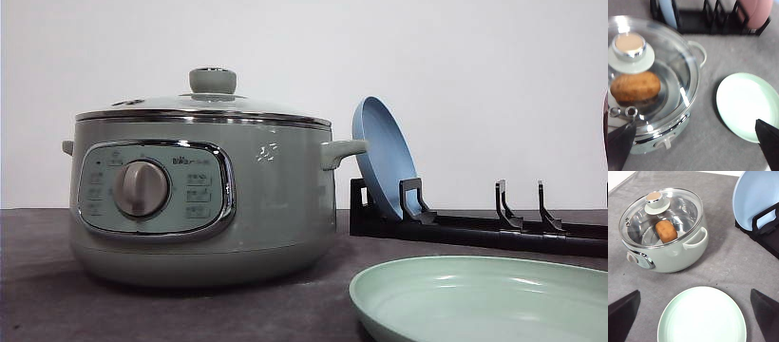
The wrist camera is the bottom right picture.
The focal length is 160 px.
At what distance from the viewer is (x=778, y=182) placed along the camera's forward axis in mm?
483

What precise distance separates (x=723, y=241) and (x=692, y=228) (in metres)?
0.166

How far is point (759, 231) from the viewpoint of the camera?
49.9 centimetres

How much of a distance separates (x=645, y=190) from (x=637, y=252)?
52.5cm

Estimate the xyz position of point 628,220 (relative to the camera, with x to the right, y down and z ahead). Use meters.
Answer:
(-0.190, -0.104, 0.473)

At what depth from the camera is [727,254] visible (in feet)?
1.636

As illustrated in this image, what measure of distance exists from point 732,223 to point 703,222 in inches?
7.16

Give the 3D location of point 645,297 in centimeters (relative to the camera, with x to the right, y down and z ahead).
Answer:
(-13.7, 11.7, 46.4)

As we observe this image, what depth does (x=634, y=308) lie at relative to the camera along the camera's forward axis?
110 millimetres

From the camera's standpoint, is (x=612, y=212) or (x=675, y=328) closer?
(x=675, y=328)

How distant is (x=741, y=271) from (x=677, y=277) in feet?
0.614

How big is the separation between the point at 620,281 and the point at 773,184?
558 mm

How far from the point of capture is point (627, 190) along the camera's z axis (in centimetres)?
84.9

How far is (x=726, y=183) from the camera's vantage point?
0.725 m

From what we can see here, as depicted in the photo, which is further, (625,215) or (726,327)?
(625,215)

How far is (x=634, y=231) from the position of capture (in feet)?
1.594

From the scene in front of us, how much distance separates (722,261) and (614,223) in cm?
49.9

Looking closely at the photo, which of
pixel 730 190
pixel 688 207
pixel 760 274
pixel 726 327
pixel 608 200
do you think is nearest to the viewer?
pixel 726 327

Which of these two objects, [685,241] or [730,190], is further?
[730,190]

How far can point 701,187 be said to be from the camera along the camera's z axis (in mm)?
743

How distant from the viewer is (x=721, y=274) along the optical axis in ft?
1.510

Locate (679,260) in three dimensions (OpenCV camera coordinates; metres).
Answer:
(-0.037, 0.011, 0.431)

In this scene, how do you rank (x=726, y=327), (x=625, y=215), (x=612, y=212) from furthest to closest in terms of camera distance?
1. (x=612, y=212)
2. (x=625, y=215)
3. (x=726, y=327)
